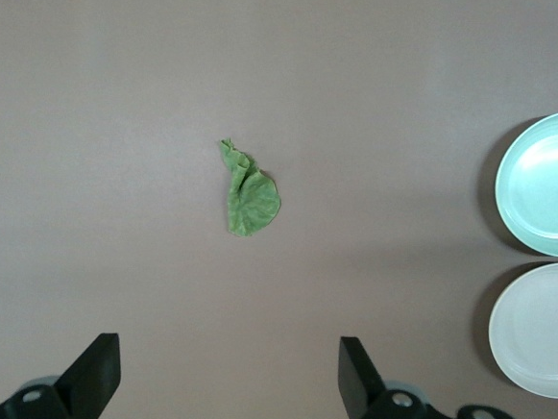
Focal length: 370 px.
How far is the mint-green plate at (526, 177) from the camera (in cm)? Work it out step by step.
Physical span ≈ 15.6 cm
Edge pixels: (526, 130), (526, 244)
Apparent span = 244 - 130 = 114 px
Depth = focal length × physical span / apparent span = 370 × 15.6 / 114 = 50.6 cm
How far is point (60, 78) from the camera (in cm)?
58.4
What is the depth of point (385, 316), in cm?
56.6
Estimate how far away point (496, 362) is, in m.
0.554
